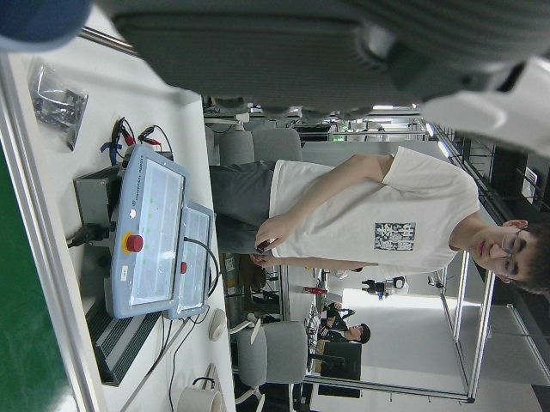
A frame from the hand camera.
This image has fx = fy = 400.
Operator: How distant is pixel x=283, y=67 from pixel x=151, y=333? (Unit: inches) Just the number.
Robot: 35.6
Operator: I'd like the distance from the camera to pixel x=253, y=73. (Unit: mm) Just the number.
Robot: 92
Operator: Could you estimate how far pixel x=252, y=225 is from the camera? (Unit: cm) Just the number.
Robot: 130.3
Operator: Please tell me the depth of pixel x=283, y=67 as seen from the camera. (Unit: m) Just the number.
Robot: 0.088
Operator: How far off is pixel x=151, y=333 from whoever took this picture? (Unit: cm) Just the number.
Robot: 88.6
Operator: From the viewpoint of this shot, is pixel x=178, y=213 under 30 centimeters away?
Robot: no
